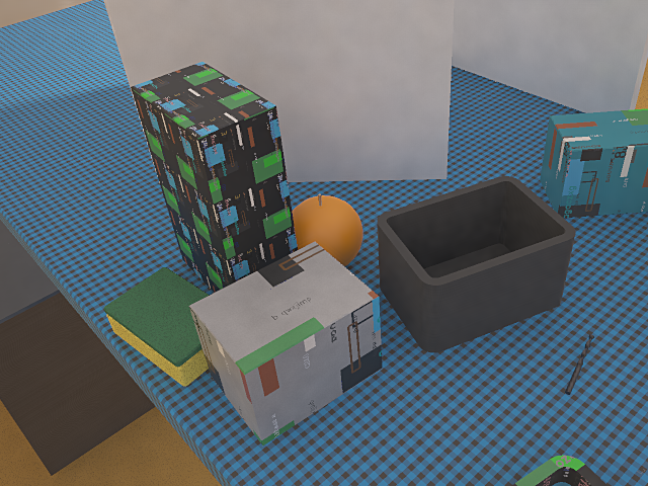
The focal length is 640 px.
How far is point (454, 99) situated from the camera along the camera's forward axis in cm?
77.7

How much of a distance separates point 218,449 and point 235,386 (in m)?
0.048

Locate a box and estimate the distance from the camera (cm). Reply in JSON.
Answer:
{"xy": [628, 161], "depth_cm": 54.5}

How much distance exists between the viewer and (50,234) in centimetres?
63.4

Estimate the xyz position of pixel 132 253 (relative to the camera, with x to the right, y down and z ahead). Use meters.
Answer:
(-0.176, 0.010, 0.600)

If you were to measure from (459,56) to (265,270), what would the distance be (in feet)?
1.661

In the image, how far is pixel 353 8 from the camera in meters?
0.547

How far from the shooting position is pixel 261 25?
1.850 ft

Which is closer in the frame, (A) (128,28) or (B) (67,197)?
(A) (128,28)

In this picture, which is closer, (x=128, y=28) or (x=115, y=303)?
(x=115, y=303)

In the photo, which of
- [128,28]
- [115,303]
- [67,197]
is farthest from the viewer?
[67,197]

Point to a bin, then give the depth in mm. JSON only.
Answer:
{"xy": [465, 243], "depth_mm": 545}

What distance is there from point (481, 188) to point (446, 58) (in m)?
0.133

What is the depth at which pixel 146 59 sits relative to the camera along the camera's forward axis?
594 mm

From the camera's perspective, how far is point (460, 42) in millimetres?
813

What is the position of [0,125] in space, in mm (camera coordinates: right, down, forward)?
(-403, -147, 821)

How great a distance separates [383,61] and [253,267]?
0.738ft

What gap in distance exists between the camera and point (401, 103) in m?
0.600

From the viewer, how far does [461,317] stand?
0.461 meters
